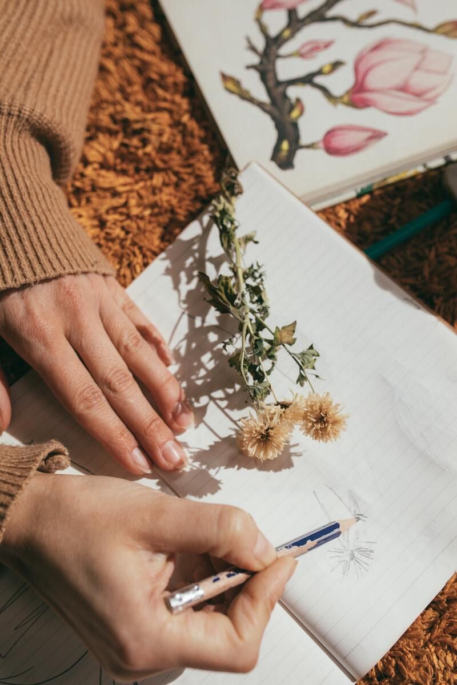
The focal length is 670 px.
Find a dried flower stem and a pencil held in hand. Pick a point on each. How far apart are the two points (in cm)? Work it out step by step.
Dried flower stem: at (262, 348), depth: about 39.5 cm
Pencil held in hand: at (244, 575), depth: about 36.0 cm
Offset across the image: about 12.2 cm
Depth offset = 39.5 - 36.0 = 3.5 cm
Total distance = sqrt(offset across the image^2 + depth offset^2) = sqrt(12.2^2 + 3.5^2) = 12.7 cm
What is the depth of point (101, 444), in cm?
43.6
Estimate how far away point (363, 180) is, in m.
0.487
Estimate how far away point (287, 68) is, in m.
0.508
